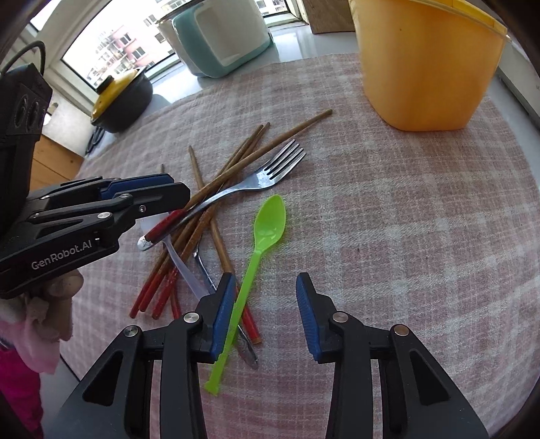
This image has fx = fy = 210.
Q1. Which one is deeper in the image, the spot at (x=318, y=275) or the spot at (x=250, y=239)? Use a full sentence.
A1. When the spot at (x=250, y=239) and the spot at (x=318, y=275) are compared by camera distance, the farther is the spot at (x=250, y=239).

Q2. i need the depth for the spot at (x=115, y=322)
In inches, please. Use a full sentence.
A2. From the viewpoint of this photo, the spot at (x=115, y=322) is 7.5 inches away.

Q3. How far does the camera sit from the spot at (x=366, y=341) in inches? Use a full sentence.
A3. The spot at (x=366, y=341) appears at a camera distance of 2.4 inches.

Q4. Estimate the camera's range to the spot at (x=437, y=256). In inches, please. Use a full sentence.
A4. The z-distance from the camera to the spot at (x=437, y=256) is 4.5 inches.

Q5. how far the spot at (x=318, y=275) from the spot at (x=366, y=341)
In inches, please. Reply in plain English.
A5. Straight-line distance, the spot at (x=318, y=275) to the spot at (x=366, y=341): 3.2 inches.

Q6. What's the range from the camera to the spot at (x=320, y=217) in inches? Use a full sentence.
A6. Along the camera's viewing axis, the spot at (x=320, y=217) is 6.1 inches out.

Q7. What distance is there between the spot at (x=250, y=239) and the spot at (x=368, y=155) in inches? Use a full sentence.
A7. Going straight from the spot at (x=250, y=239) to the spot at (x=368, y=155) covers 4.9 inches.

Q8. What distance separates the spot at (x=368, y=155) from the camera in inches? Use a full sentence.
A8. The z-distance from the camera to the spot at (x=368, y=155) is 6.1 inches.

